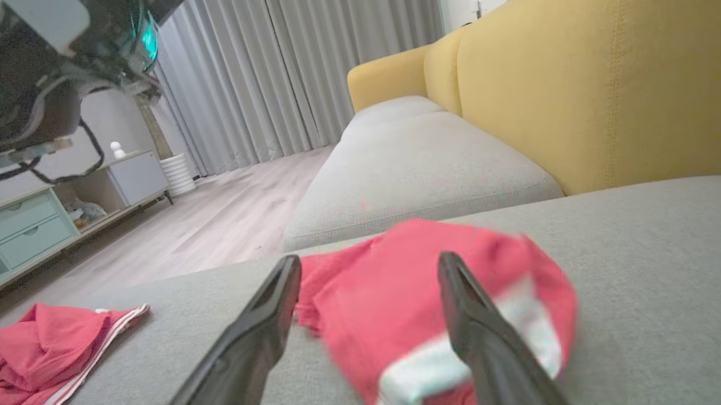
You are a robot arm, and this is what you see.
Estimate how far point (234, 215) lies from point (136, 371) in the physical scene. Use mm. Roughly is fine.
1976
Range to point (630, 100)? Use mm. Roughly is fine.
487
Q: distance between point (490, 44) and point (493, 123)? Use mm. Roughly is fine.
220
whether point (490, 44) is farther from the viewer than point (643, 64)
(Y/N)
Y
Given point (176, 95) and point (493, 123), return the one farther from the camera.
point (176, 95)
